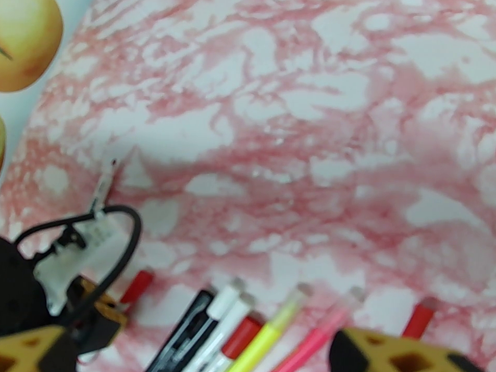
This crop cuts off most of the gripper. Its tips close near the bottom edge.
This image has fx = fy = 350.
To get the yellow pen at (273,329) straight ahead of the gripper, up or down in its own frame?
In the tool frame, the vertical direction toward the yellow pen at (273,329) is down.
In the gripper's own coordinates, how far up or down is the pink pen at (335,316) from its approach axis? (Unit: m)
For the arm to point straight at the pink pen at (335,316), its up/down shift in the tool frame is 0.105 meters down.
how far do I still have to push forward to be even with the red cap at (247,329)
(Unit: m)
The red cap at (247,329): 0.120 meters.
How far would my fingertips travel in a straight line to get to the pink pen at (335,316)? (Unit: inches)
The fingertips are 6.8 inches from the pink pen at (335,316).
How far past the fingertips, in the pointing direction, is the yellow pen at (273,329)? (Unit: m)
Around 0.112 meters forward.
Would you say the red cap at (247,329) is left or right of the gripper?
Confirmed: right.
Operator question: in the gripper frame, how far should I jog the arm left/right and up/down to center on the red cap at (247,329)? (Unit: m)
To line the gripper up with the red cap at (247,329) in its own frame, it should move 0.033 meters right and 0.137 meters down.
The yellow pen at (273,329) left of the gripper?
Nope.
